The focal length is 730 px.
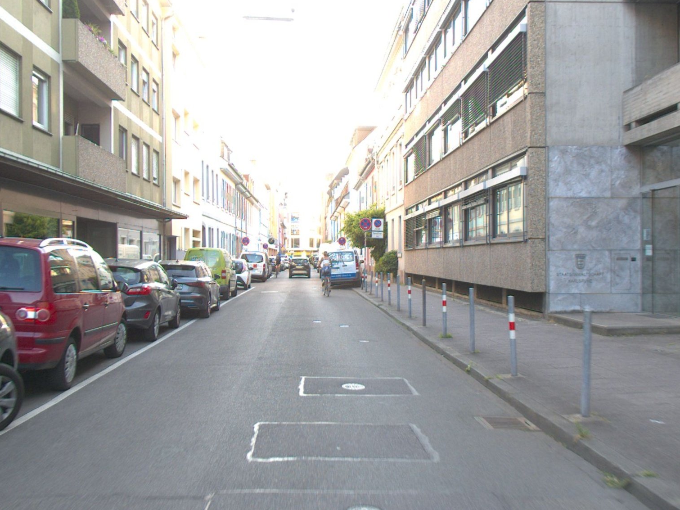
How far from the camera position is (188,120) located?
1566 inches

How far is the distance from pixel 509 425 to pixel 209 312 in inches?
502

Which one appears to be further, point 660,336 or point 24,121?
point 24,121

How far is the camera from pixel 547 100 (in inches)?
631

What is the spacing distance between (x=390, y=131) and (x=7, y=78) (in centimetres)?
2968

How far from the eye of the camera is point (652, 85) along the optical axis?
1470 centimetres

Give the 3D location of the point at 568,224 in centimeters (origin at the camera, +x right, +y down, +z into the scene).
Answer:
(499, -64, 1587)

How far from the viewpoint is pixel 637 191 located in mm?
15913

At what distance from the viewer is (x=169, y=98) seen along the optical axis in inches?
1312

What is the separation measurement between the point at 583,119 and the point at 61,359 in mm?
12202

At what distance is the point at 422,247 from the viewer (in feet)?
103

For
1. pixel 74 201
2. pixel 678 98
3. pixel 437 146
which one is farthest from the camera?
pixel 437 146

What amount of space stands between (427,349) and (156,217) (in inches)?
787

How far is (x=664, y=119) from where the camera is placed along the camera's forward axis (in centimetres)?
1428

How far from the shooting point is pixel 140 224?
92.8 ft

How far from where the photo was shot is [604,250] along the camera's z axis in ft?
52.2

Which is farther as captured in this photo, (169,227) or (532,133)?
(169,227)

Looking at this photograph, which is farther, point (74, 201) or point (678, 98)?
point (74, 201)

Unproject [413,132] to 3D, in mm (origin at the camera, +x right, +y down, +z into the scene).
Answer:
(3434, -5458, 33883)

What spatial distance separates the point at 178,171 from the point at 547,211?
2268 centimetres

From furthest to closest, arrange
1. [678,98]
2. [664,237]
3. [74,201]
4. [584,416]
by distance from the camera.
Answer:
[74,201] > [664,237] > [678,98] > [584,416]

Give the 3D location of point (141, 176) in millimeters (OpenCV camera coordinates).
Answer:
(-7825, -2963, 28677)

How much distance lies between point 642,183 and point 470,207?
21.0 ft
